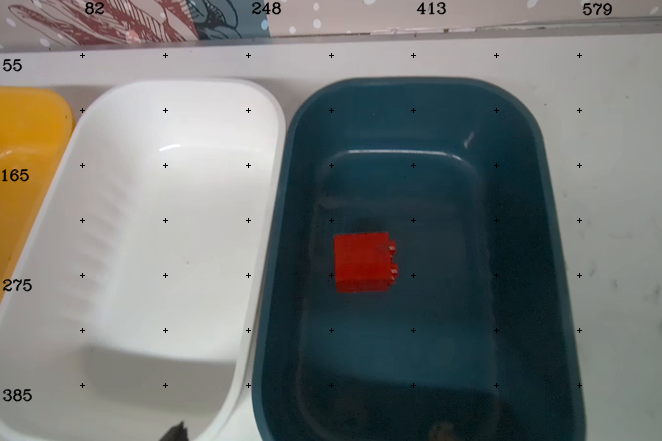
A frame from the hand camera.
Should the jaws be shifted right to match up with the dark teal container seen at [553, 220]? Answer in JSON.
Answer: {"estimate": true}
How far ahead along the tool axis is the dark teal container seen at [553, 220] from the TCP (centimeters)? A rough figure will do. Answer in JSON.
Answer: {"estimate_cm": 11}
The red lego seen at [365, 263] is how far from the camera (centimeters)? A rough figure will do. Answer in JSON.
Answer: {"estimate_cm": 22}
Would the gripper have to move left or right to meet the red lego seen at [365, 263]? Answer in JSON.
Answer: {"estimate": "right"}
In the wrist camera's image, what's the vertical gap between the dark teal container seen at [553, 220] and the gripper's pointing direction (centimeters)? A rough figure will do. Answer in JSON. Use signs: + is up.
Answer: {"up_cm": 2}
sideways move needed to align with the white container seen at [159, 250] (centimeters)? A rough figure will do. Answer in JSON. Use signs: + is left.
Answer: {"left_cm": 12}
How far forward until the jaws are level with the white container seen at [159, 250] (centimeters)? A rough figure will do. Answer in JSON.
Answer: {"estimate_cm": 19}
